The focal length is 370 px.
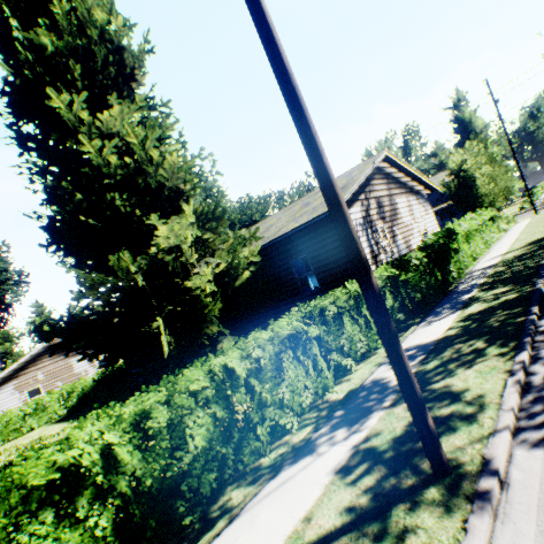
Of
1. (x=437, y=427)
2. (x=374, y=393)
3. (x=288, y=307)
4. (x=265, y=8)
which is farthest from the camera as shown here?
(x=288, y=307)

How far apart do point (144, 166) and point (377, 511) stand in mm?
13005

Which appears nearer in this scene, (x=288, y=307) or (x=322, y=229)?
(x=322, y=229)

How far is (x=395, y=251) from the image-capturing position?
15731mm

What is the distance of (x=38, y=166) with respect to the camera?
1297 centimetres

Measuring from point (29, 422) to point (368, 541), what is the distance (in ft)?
94.0

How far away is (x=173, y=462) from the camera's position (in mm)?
5229

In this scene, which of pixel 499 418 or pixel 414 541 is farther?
pixel 499 418

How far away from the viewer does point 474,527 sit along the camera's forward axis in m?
3.08

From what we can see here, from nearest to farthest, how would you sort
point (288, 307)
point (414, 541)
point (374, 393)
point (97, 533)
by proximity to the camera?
point (414, 541) < point (97, 533) < point (374, 393) < point (288, 307)

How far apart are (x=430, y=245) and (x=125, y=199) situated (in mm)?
11426

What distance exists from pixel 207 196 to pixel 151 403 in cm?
3884

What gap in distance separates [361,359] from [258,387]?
434 cm

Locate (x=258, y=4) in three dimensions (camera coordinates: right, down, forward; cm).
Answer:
(-12, -284, 411)

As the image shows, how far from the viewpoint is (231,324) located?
16259 mm

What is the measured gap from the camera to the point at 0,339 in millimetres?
51654

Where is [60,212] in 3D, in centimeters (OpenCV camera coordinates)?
(-729, -204, 1374)

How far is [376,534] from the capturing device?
352 cm

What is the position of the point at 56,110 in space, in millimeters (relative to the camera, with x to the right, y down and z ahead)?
(-7617, -5723, 14343)

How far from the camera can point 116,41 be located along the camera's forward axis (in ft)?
47.3

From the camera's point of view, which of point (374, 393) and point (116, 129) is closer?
point (374, 393)

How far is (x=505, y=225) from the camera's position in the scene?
25613mm

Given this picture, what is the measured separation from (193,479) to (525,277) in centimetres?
1106
